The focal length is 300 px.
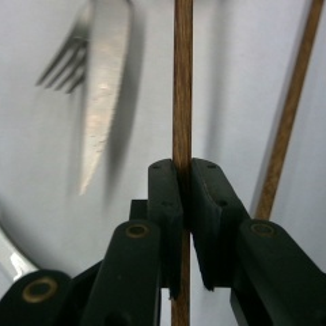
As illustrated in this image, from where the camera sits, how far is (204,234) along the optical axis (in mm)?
79

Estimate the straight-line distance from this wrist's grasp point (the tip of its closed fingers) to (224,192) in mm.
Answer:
34

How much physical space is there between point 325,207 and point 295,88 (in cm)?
6.5

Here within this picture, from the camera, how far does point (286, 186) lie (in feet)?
0.519

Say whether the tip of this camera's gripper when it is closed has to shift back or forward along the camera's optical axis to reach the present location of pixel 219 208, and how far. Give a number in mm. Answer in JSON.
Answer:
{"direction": "back", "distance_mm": 40}

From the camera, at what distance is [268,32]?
15.7 cm

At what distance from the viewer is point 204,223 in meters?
0.080

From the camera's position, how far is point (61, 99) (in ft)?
0.539

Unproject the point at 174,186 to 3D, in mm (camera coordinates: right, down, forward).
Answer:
(3, 7, 86)

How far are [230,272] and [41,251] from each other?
0.127 m

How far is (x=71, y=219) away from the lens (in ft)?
0.541

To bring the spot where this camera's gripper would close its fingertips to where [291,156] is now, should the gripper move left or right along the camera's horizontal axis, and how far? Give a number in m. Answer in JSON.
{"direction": "right", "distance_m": 0.061}

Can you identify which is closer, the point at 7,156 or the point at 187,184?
the point at 187,184

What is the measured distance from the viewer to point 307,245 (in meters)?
0.158

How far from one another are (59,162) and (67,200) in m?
0.022

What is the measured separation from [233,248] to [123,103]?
0.363 feet

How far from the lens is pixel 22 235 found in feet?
0.547

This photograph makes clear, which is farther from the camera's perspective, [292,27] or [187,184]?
[292,27]

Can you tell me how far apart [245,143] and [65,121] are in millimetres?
100

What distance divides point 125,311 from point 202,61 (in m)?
0.140

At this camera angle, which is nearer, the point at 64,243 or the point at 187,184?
the point at 187,184

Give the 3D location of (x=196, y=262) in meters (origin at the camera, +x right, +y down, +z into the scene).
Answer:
(0.018, 0.054, 0.161)

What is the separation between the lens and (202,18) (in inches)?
6.26

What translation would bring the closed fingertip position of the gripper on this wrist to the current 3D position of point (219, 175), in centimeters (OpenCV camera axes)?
(1.0, -0.4, -2.3)

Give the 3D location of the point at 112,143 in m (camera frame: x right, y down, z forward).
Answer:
(-0.028, -0.011, 0.163)
